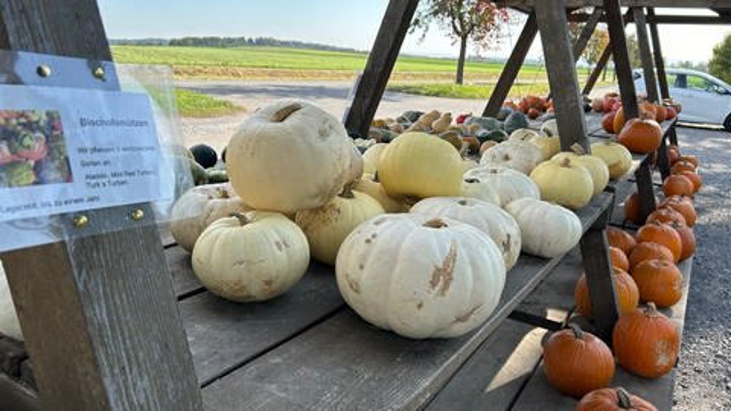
For the orange pumpkin located at 646,341, is its width over 0.087 meters? Answer yes or no.
Answer: yes
depth of the white pumpkin located at 421,274
Give it in m. No need to be exact. Just the number.
Answer: 1.1
